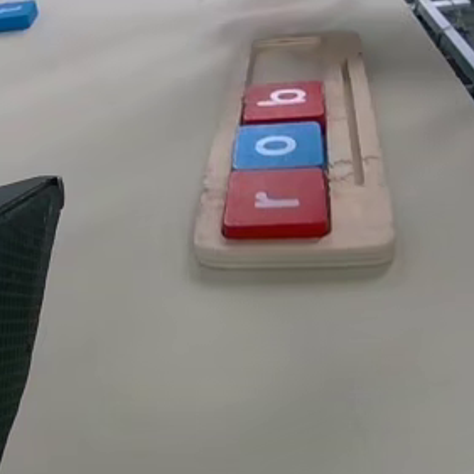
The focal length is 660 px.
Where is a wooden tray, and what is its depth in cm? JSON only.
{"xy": [361, 238], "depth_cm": 19.5}
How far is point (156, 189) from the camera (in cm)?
24.2
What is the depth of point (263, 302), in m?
0.19
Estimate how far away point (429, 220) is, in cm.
20.9
